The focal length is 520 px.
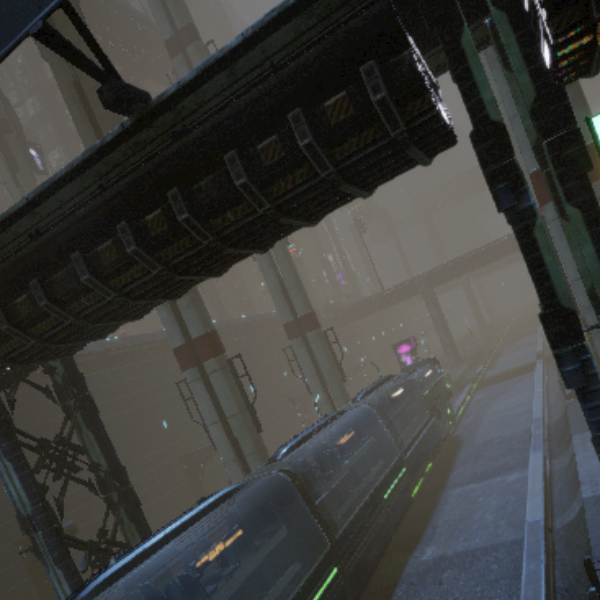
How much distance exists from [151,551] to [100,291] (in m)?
5.61

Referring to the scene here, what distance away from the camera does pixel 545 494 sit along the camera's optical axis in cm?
1766

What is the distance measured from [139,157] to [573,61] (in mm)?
7662

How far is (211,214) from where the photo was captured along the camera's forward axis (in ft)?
33.5

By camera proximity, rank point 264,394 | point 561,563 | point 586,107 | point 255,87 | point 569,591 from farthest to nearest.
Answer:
point 264,394
point 586,107
point 561,563
point 569,591
point 255,87

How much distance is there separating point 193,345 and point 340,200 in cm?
1352

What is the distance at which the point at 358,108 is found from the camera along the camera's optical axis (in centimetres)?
869

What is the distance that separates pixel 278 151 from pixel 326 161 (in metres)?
0.81

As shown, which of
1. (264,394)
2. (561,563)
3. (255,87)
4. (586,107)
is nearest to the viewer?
(255,87)

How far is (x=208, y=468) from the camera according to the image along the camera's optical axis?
3779cm

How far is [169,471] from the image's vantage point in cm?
3452

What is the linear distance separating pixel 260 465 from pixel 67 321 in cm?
1215

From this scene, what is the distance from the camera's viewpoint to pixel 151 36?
55.5 metres

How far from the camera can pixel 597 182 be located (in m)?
15.8

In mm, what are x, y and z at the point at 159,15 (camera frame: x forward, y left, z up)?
(34908, 7990, 16275)

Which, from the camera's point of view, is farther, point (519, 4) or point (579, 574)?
point (579, 574)

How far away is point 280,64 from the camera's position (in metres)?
9.00

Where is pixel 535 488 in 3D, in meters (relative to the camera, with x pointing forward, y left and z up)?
(18.38, -9.01, -7.17)

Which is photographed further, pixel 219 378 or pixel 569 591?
pixel 219 378

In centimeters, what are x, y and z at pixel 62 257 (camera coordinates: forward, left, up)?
(1160, 481, 76)

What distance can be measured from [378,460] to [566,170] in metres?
17.2

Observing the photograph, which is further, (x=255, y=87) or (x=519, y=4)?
(x=255, y=87)

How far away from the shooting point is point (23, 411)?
28.4m
